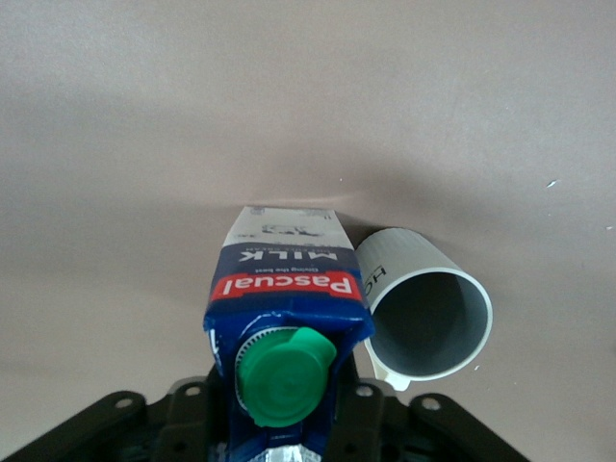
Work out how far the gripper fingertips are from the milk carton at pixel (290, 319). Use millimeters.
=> 55 mm.
